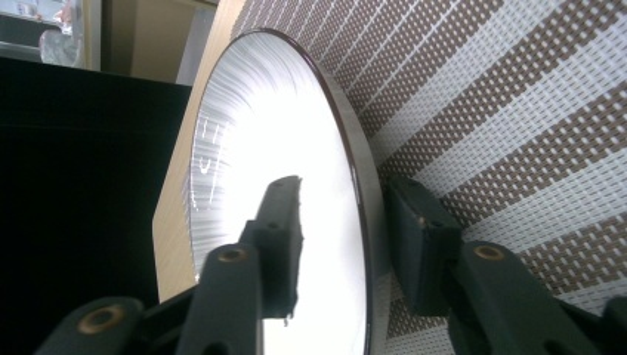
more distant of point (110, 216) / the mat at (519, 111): point (110, 216)
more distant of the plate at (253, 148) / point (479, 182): plate at (253, 148)
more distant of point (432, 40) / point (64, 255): point (64, 255)
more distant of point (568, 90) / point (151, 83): point (151, 83)
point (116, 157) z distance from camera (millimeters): 1288
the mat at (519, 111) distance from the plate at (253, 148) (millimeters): 144
